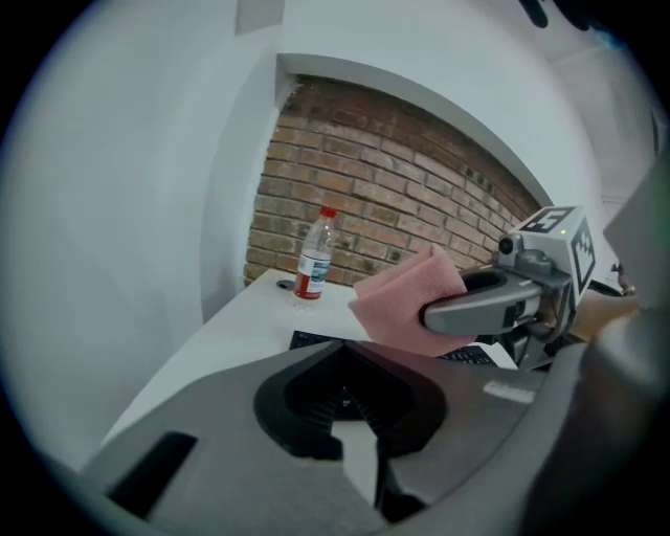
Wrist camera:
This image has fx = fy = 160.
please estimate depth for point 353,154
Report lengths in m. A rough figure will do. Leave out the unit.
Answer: 0.45
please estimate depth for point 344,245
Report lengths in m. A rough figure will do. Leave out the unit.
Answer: 0.52
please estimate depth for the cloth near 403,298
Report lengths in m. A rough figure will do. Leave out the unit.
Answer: 0.12
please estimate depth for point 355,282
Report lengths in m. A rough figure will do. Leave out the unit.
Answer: 0.55
